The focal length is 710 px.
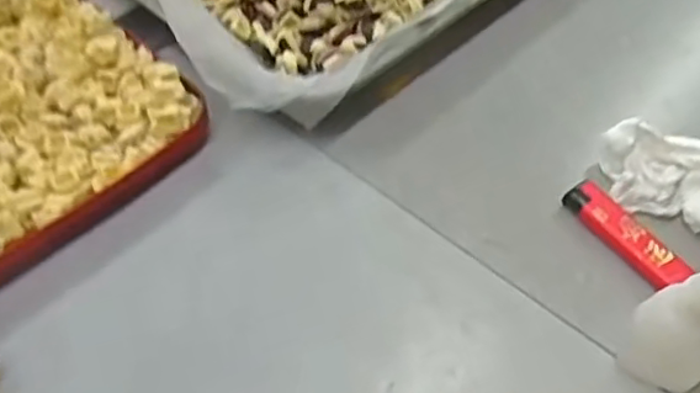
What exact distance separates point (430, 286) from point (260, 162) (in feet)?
0.356

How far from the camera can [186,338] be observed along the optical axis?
0.309 meters

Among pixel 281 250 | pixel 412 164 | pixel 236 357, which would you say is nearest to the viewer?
pixel 236 357

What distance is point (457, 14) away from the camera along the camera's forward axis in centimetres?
39.3

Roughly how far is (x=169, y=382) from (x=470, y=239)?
0.141 m

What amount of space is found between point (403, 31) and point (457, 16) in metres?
0.036

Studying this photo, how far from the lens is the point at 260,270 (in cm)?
32.9

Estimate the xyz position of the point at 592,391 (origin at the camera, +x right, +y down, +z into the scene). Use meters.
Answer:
(0.102, 0.081, 0.293)

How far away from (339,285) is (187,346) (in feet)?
0.217

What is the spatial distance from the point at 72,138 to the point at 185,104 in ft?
0.175

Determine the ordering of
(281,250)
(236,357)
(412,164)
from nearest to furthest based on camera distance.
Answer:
(236,357) < (281,250) < (412,164)

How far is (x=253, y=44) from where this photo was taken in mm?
389

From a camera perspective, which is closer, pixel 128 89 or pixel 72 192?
pixel 72 192

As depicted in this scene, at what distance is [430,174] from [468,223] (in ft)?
0.126

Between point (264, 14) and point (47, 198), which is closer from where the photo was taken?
point (47, 198)

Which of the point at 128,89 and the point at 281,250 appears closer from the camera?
the point at 281,250

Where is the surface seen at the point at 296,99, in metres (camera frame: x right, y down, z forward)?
(-0.025, -0.049, 0.356)

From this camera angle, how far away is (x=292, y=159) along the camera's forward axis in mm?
366

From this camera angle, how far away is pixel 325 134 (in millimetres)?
372

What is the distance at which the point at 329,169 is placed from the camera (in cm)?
36.2

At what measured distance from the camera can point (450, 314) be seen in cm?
31.3

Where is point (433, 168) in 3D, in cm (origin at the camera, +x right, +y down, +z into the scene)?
(4.5, -1.5, 36.9)

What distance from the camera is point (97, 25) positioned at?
39.0cm
